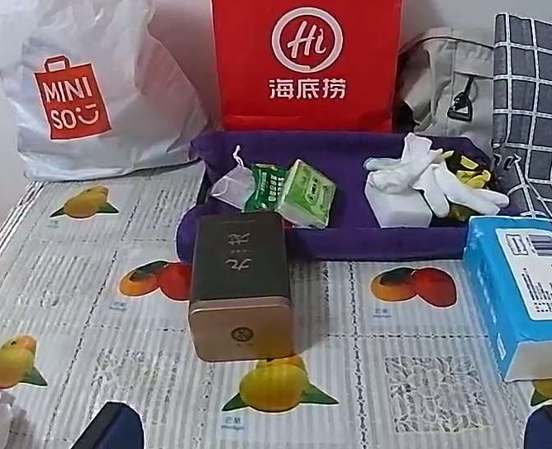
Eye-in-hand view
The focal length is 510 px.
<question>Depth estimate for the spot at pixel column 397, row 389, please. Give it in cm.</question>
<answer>About 37.9 cm</answer>
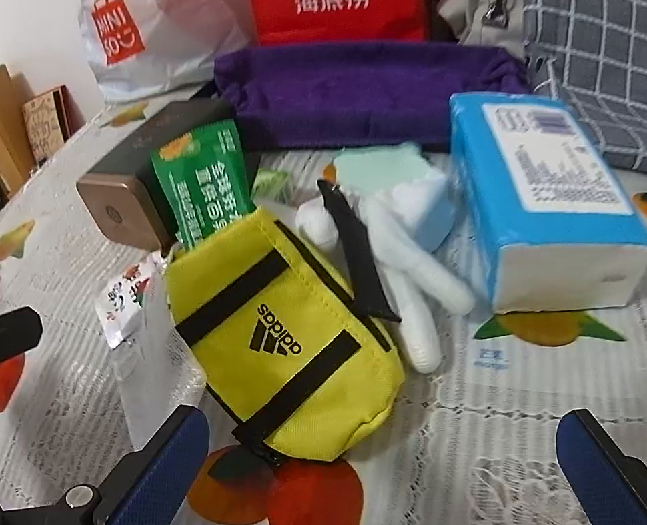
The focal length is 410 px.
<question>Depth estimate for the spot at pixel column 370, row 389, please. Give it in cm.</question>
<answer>About 16.4 cm</answer>
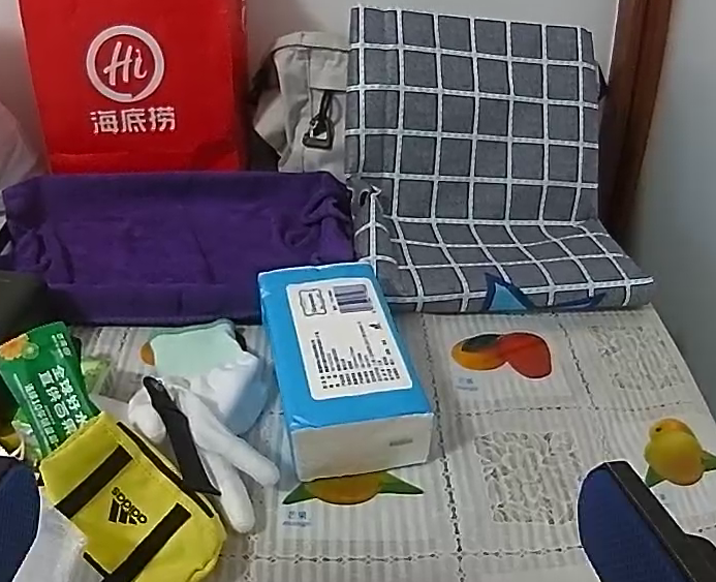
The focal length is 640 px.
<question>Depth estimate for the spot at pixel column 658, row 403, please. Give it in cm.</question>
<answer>About 46.8 cm</answer>
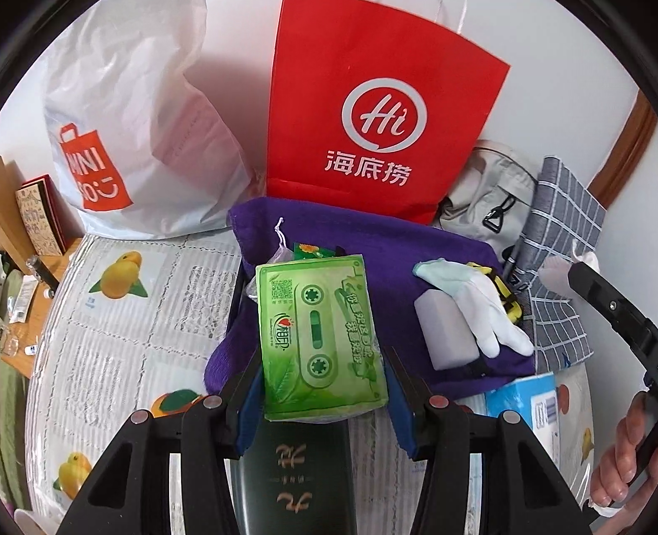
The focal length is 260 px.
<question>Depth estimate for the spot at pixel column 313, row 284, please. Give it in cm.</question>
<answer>About 11.4 cm</answer>
